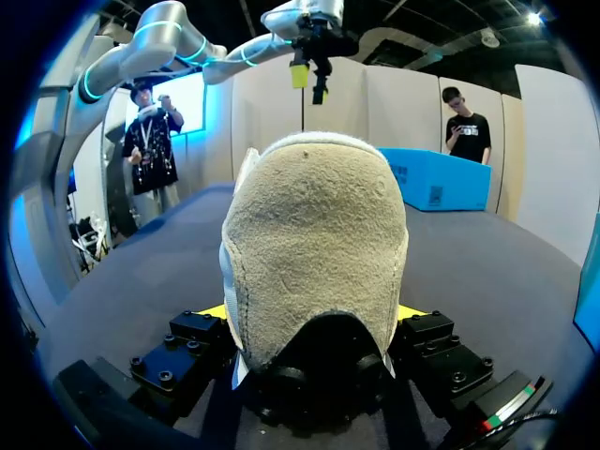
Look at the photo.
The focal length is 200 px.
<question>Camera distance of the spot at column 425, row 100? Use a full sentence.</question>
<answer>Measured from the camera, the spot at column 425, row 100 is 1.44 m away.</answer>
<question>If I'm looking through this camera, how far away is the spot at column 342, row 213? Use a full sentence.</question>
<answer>The spot at column 342, row 213 is at a depth of 0.05 m.</answer>
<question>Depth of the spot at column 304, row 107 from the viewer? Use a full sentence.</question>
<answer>The camera is separated from the spot at column 304, row 107 by 1.41 m.</answer>
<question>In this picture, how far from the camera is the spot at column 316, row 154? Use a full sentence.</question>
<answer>The estimated depth of the spot at column 316, row 154 from the camera is 0.05 m.</answer>
